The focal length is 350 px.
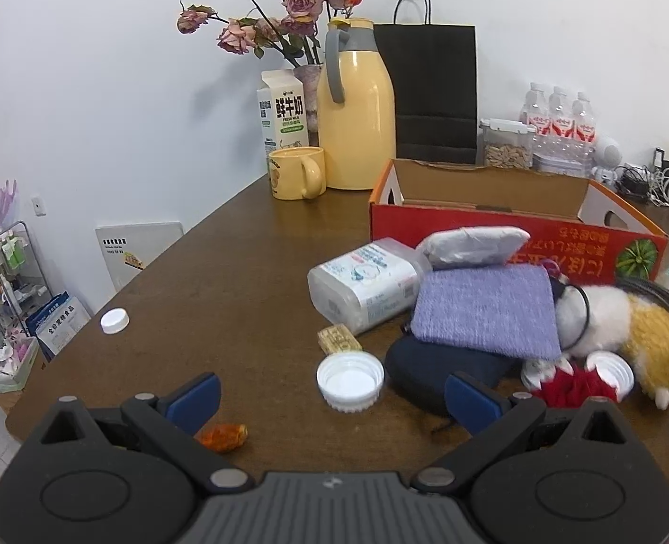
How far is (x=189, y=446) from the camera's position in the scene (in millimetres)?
68

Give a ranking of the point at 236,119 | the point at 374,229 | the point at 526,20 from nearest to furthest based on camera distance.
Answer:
the point at 374,229, the point at 526,20, the point at 236,119

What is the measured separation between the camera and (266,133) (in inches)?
27.13

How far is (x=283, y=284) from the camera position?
350 millimetres

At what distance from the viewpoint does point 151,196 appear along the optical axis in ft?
3.305

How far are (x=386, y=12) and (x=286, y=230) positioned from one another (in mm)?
599

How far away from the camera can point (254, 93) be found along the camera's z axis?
0.807 m

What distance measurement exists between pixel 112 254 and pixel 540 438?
1403 mm

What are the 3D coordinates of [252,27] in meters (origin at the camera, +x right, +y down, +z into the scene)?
(-0.156, -0.469, 0.545)

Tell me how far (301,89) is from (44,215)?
1.298m

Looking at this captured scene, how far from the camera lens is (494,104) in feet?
2.314

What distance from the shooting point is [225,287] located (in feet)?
1.149

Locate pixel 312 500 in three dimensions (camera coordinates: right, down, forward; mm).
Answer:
(-4, 39, 51)

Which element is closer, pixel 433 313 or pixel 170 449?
pixel 170 449

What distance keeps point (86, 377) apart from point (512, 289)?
1.141ft

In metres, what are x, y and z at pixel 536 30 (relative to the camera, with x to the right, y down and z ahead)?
(0.471, -0.573, 0.583)

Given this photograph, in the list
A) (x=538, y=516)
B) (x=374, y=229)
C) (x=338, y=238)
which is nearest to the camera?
(x=538, y=516)

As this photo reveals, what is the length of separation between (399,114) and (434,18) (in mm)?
277

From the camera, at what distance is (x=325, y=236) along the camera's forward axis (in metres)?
0.449

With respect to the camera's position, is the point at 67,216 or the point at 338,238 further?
the point at 67,216

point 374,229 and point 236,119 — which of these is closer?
point 374,229

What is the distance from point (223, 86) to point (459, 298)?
2.815 feet

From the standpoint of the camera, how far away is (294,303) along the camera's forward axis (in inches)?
12.54
